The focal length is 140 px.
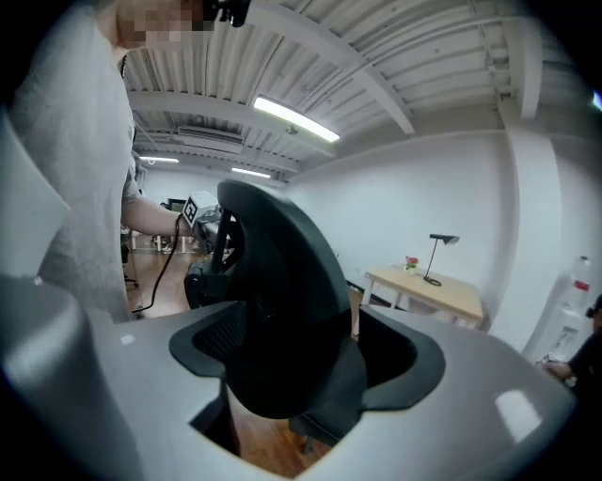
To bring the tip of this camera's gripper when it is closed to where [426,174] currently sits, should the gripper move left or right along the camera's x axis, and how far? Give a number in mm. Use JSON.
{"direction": "right", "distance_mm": 1663}

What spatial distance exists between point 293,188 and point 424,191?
3.633 m

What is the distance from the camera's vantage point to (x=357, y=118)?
1.791m

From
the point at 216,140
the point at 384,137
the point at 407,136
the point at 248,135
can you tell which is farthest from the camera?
the point at 248,135

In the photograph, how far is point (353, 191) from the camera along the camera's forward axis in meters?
2.517

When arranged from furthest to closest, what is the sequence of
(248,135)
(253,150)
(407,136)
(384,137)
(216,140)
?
(253,150)
(248,135)
(216,140)
(384,137)
(407,136)

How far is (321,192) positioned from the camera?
10.801 ft

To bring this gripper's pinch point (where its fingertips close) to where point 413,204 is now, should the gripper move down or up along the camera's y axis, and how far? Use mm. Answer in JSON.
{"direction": "up", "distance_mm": 504}

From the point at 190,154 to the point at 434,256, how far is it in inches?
246.20

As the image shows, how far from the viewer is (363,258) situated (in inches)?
91.15

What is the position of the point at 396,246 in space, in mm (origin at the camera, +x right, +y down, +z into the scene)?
(1369, 138, 1843)

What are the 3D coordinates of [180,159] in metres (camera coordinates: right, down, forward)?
(-3.824, -2.446, 3.295)

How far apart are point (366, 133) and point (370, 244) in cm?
196.7

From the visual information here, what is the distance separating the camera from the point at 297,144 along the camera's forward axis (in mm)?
2937

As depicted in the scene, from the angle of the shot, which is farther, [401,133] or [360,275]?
[360,275]

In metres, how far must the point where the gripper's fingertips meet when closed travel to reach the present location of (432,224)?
2.128

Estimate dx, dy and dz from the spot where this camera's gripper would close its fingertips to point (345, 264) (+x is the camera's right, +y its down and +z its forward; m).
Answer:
(0.840, 0.473, 2.527)

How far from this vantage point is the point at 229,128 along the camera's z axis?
2.290 meters

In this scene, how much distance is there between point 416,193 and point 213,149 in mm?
4210

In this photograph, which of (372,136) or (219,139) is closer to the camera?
(372,136)

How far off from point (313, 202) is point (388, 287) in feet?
9.345

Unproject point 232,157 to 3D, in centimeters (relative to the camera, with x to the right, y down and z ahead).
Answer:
(-216.1, -249.0, 383.0)

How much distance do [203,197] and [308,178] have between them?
3.741 metres

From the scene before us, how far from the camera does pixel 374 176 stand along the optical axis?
2.126 metres

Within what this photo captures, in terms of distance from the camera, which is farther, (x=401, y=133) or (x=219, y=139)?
(x=219, y=139)

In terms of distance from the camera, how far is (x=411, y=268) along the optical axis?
1188 millimetres

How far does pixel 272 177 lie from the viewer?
4.805 m
